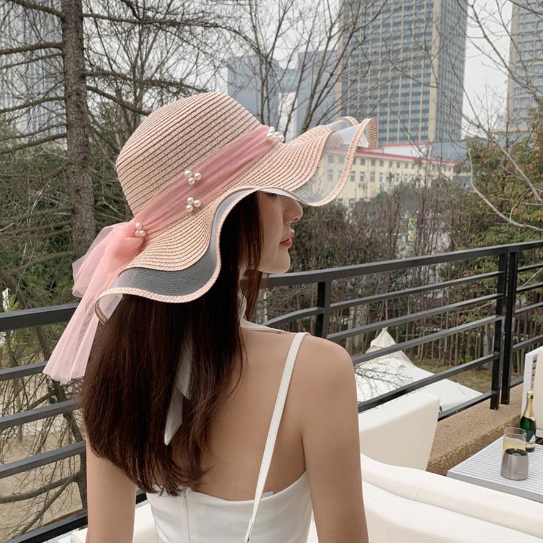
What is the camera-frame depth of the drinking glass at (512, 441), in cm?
226.2
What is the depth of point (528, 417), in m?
2.596
